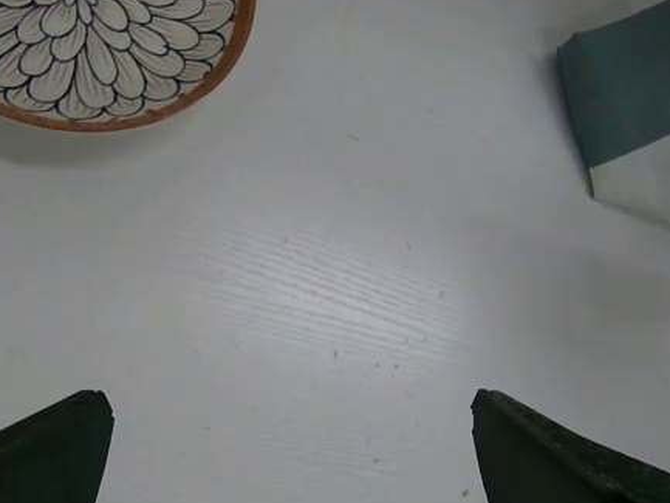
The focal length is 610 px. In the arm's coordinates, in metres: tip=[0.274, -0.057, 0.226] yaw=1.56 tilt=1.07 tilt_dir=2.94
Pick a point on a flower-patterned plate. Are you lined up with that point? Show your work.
Flower-patterned plate: at (59, 42)
Going straight down, the gripper lands at: (185, 416)
Gap right in the picture ≈ -0.079 m
Gap up in the picture ≈ 0.212 m
Picture right, in the arm's axes = (cos(yaw), sin(yaw)) = (cos(1.56), sin(1.56)) = (0.011, 1.000)
Picture up, in the arm's axes = (-sin(yaw), cos(yaw)) = (-1.000, 0.011)
Move = gap right × picture right + gap up × picture up = -0.079 × (0.011, 1.000) + 0.212 × (-1.000, 0.011) = (-0.213, -0.077) m
Target = tip + move = (0.274, -0.057) + (-0.213, -0.077) = (0.061, -0.134) m
Length of the move = √((-0.213)² + (-0.077)²) = 0.226 m
Lined up (within 0.02 m)? 0.226 ≥ 0.02, so no
